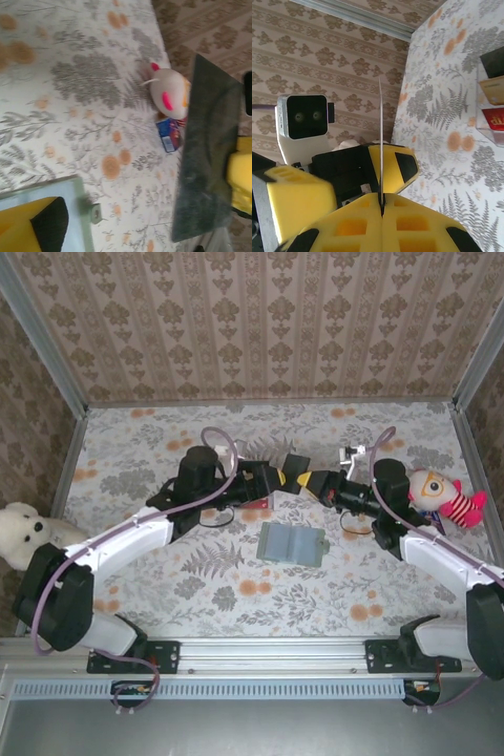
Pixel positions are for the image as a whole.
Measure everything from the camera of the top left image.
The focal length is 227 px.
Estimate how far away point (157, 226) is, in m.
0.42
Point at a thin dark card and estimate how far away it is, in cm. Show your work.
Pixel: (209, 152)
Endpoints: (199, 235), (221, 70)
Apparent span = √((221 - 199)² + (235 - 70)²) = 166 px
Real span ≈ 8.4 cm
Distance = focal length · real span / apparent span = 227 · 8.4 / 166 = 11.5 cm
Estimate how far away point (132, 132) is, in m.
0.43
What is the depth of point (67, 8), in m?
0.37
